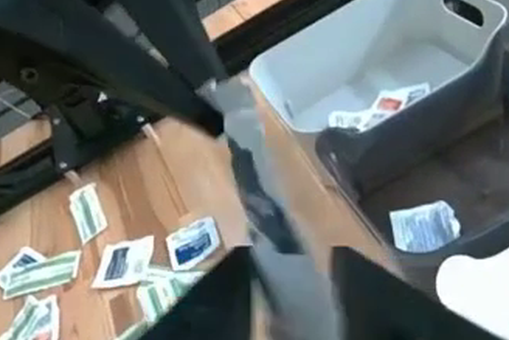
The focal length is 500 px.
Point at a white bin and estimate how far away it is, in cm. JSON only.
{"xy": [393, 41], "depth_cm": 51.4}
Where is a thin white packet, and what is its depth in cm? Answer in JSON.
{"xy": [124, 263], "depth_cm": 47.7}
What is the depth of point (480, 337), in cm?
6.5
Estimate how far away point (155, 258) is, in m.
0.468
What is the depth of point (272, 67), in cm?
48.6
